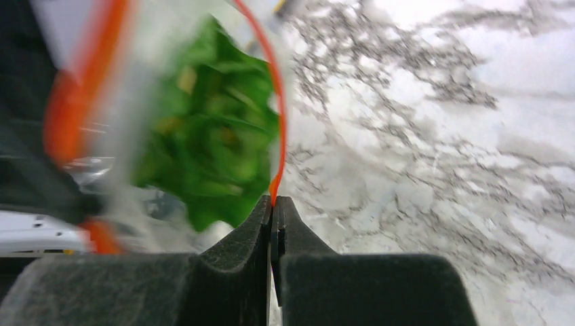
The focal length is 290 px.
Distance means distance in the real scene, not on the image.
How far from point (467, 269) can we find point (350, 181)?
0.15 metres

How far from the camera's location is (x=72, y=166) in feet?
0.35

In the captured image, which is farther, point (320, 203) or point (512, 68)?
point (320, 203)

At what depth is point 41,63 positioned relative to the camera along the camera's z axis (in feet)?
0.41

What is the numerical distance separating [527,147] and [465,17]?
16.8 cm

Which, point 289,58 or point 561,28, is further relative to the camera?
point 289,58

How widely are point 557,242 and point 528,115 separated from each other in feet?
0.39

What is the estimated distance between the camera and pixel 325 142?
40.9cm

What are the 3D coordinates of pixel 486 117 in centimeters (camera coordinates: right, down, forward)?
(20.2, -4.9, 29.9)

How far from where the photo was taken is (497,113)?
0.29m

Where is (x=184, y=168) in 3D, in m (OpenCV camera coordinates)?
(-0.054, 0.002, 0.151)

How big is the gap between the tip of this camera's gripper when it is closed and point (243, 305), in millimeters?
95

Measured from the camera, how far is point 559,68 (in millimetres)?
273

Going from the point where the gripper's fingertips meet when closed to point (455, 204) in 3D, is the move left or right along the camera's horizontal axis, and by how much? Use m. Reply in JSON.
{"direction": "right", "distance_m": 0.175}

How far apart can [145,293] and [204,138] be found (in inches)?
5.15

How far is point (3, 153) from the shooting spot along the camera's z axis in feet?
0.33

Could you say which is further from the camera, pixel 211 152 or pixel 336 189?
pixel 336 189

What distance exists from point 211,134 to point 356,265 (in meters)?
0.14

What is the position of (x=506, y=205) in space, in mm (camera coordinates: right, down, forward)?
(202, 38, 271)

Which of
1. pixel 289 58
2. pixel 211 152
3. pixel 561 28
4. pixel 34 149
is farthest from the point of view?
pixel 289 58

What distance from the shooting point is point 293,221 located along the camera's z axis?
0.347 feet

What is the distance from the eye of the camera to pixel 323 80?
439 millimetres

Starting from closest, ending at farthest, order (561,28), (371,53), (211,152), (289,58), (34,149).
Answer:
(34,149) → (211,152) → (561,28) → (371,53) → (289,58)

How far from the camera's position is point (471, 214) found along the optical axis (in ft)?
0.94

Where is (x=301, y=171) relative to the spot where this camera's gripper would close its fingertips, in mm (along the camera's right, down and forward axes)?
(23, -9, 270)

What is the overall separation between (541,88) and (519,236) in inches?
5.59

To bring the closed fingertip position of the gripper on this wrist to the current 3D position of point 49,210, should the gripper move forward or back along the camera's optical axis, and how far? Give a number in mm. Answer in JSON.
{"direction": "back", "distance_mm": 45}
